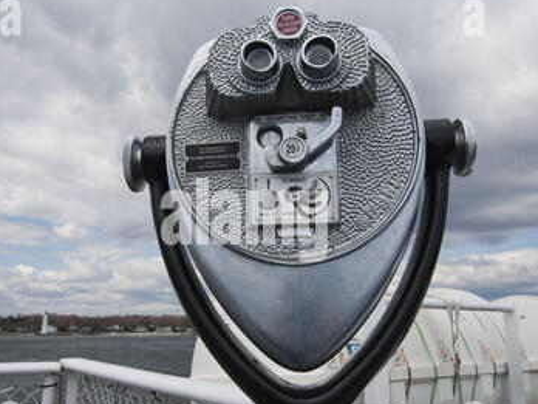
Question: How far is it from the coin-operated binoculars near (300, 209) over to the textured metal casing near (359, 246)?
Answer: 92 millimetres

Question: Camera-to-spot at (200, 177) range?
Answer: 923 millimetres

Question: Determine the distance from the spot at (266, 263) to the spot at (266, 89).
Answer: 243 millimetres

